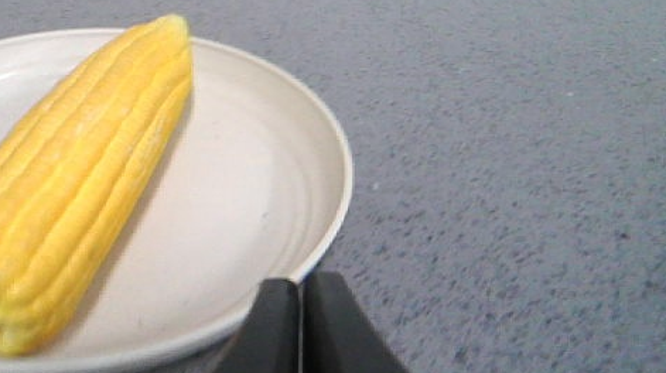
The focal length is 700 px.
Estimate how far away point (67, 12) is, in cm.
40.1
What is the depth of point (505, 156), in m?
0.33
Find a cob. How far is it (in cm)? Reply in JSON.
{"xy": [4, 264], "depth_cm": 18.8}
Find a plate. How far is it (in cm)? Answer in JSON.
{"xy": [243, 205], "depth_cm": 27.0}
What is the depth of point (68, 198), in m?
0.21
